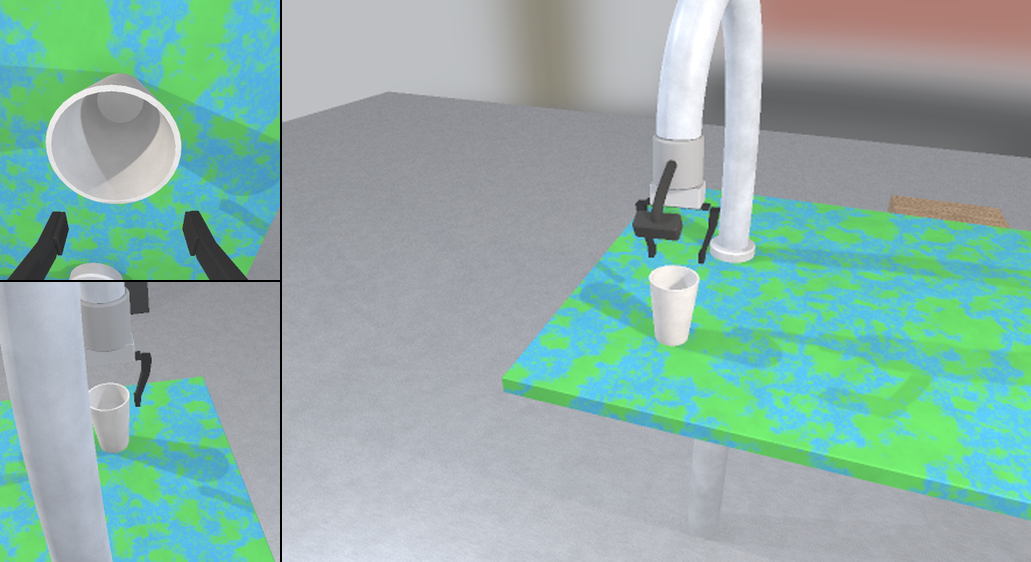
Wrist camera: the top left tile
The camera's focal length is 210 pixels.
Relative to the jaws and in their own frame, the cup at (114, 141) is 0 in left, 0 in up and 3 in forward.
